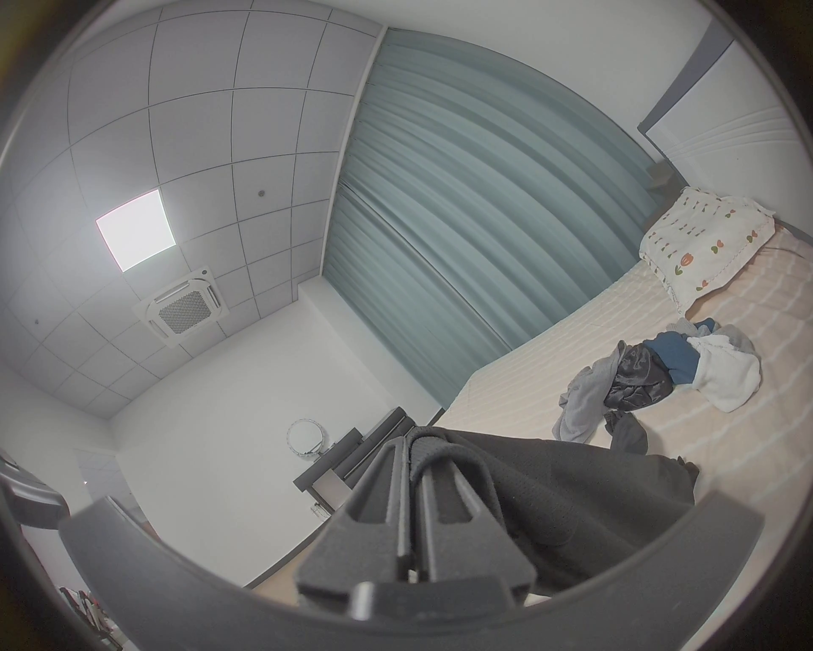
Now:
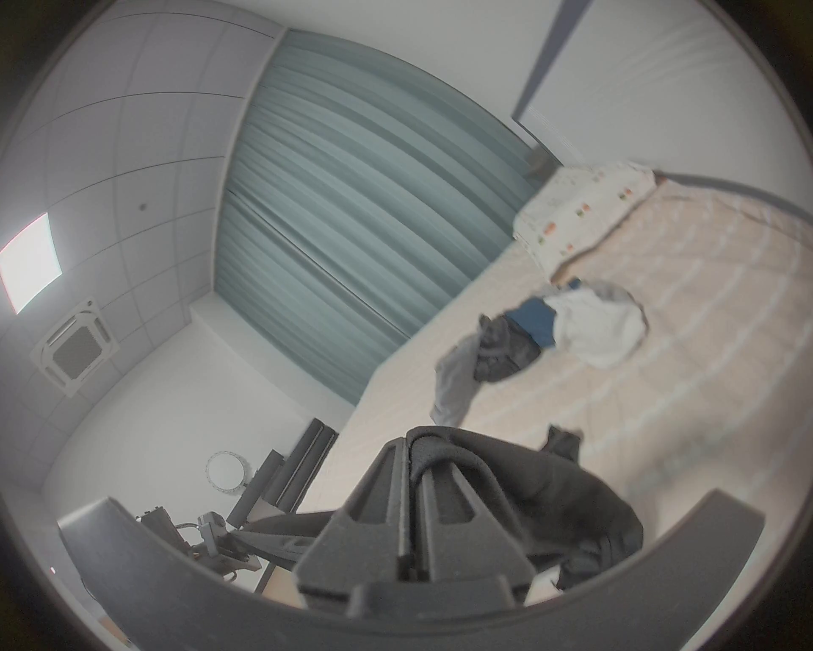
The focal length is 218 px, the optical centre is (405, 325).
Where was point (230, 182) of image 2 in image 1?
[344, 176]
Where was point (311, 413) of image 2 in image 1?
[396, 402]
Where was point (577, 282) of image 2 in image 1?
[713, 325]
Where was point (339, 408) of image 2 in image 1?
[426, 402]
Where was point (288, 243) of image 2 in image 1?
[401, 238]
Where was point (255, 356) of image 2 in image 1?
[353, 339]
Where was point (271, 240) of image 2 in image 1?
[383, 234]
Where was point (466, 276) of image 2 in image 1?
[580, 290]
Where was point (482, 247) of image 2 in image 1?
[602, 261]
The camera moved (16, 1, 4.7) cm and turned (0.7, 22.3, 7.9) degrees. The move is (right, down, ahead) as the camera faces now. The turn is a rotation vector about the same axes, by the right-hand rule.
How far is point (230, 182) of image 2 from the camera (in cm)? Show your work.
In image 1: (344, 176)
Lens distortion: too large to triangulate
Depth: about 160.1 cm
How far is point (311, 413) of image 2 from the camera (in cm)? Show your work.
In image 1: (396, 402)
Lens distortion: too large to triangulate
Depth: about 257.7 cm
